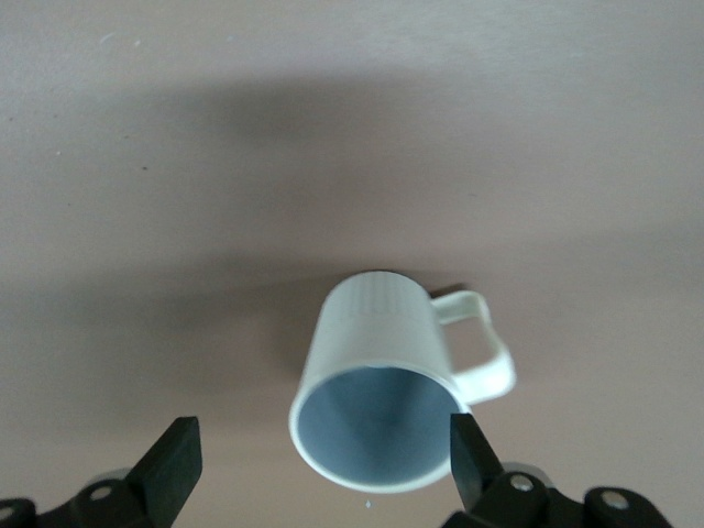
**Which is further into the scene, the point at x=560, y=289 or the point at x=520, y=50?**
the point at x=560, y=289

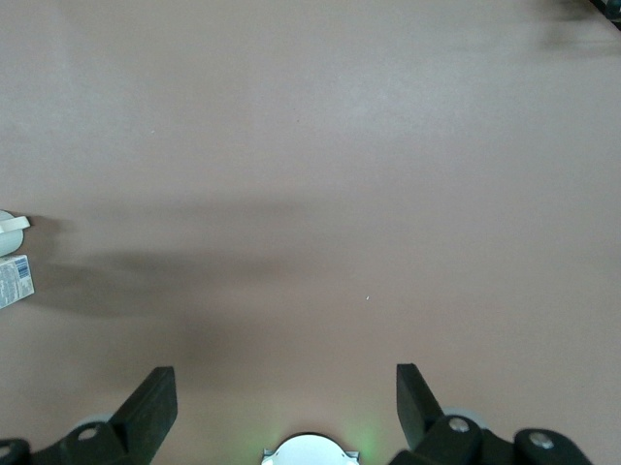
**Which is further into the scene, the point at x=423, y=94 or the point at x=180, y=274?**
the point at x=180, y=274

